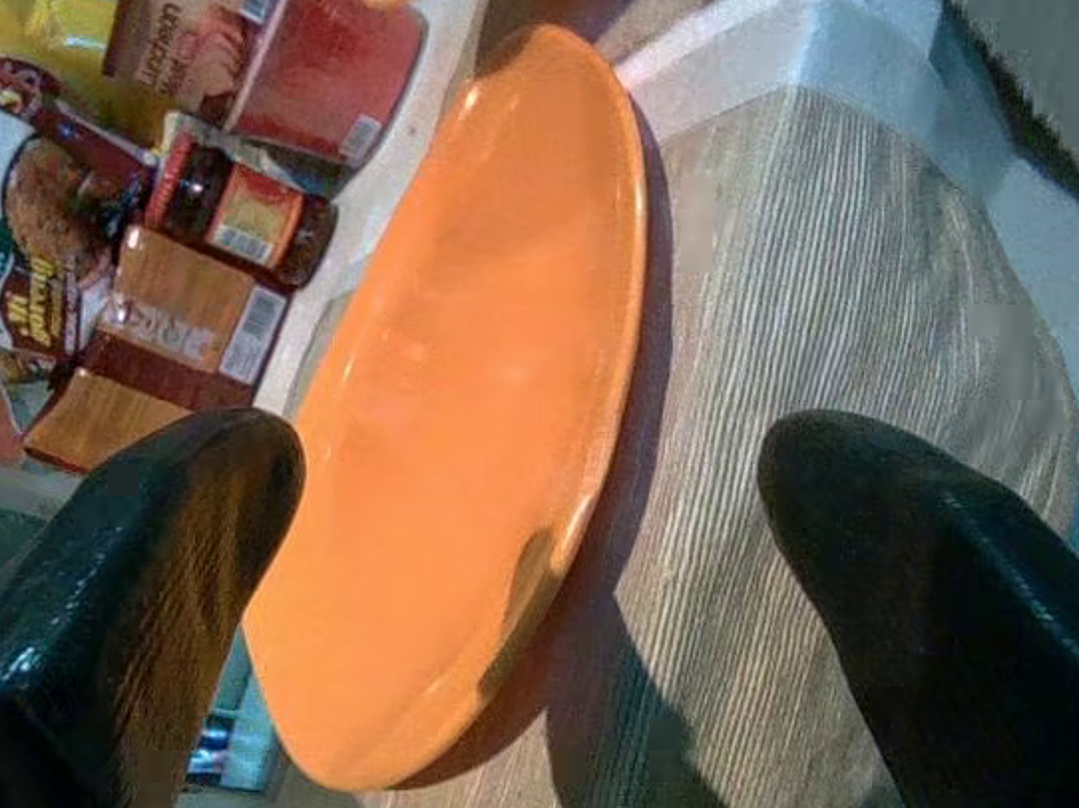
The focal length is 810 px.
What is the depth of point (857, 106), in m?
0.16
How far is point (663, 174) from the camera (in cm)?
17.9
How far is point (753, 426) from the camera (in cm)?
14.9
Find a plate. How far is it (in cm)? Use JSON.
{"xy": [458, 430], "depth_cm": 22.3}
